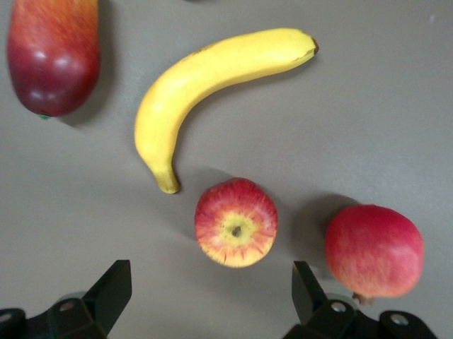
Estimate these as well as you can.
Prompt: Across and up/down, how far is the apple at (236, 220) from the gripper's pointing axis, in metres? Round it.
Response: 0.02 m right, 0.02 m up

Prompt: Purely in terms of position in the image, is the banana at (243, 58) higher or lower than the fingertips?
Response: higher

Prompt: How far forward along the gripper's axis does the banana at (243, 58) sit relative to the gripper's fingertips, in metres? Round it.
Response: 0.07 m

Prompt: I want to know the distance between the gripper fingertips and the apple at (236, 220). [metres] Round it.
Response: 0.06 m

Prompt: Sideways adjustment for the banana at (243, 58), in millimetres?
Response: 22 mm right

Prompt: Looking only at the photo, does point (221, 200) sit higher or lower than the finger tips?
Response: higher

